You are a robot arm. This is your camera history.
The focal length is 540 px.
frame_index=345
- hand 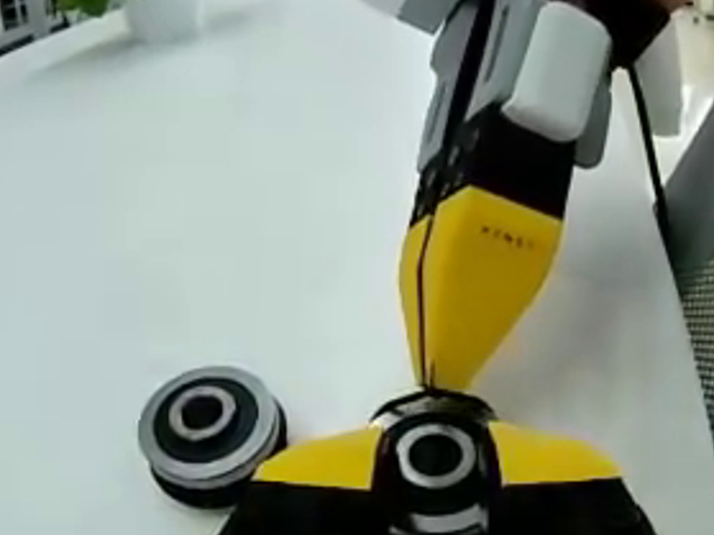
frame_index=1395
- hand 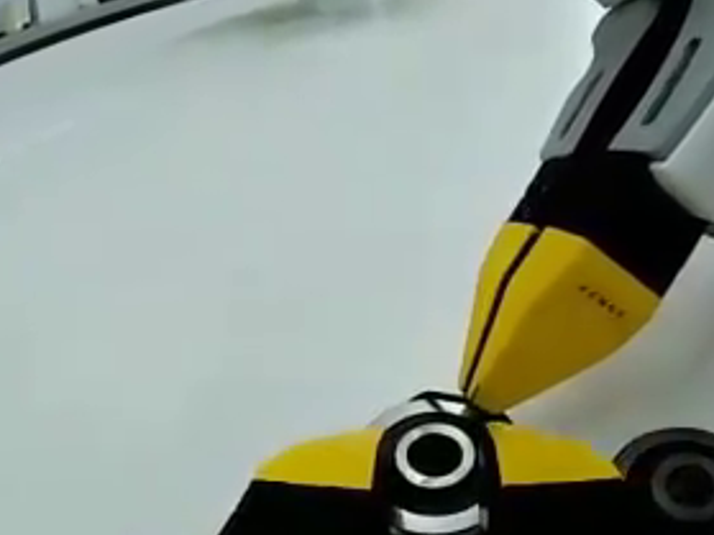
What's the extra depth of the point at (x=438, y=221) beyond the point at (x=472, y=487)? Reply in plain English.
The point at (x=438, y=221) is farther by 0.129 meters.

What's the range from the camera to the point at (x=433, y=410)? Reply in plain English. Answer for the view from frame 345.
Looks like 0.140 meters.

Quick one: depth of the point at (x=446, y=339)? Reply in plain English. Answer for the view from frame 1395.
I'd estimate 0.188 meters.

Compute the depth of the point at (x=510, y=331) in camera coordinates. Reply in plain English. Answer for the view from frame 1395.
Roughly 0.129 meters.

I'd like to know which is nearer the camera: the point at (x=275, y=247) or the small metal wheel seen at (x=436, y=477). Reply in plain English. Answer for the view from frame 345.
Looks like the small metal wheel seen at (x=436, y=477).

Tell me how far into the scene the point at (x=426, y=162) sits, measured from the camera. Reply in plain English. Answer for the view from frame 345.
0.173 meters.

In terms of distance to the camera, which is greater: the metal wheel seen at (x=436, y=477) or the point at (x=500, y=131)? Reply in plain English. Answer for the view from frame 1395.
I think the point at (x=500, y=131).

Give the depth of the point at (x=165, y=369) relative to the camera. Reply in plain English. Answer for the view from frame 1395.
It's 0.190 meters away.

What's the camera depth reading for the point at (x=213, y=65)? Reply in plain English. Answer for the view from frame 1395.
Approximately 0.551 meters.

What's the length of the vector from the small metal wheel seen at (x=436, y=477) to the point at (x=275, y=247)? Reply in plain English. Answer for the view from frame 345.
I'd say 0.148 meters.

